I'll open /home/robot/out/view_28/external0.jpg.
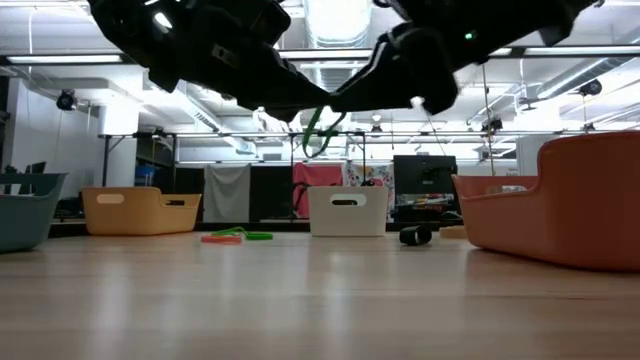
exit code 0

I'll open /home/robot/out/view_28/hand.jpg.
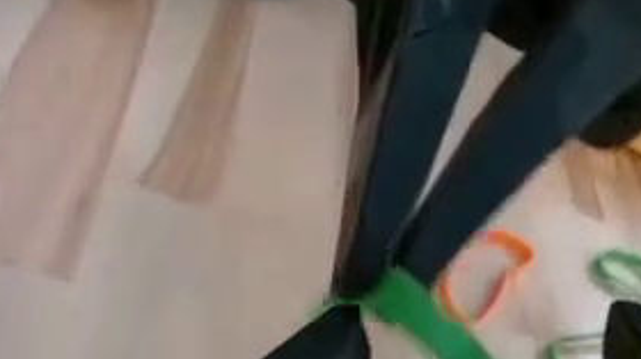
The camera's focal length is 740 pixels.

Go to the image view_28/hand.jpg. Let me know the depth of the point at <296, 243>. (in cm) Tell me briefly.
30.5 centimeters.

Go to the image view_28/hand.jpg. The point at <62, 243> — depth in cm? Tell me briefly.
Approximately 26.1 centimeters.

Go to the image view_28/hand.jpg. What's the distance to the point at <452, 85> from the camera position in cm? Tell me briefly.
The camera is 10.9 centimeters from the point at <452, 85>.

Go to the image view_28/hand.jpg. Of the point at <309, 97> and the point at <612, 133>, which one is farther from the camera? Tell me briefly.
The point at <309, 97> is deeper.

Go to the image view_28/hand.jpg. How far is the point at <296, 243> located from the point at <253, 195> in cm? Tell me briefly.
Around 2.7 centimeters.

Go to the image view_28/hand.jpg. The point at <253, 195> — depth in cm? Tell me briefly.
31.2 centimeters.

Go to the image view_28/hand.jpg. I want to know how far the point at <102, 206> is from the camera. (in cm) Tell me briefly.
Close to 27.8 centimeters.

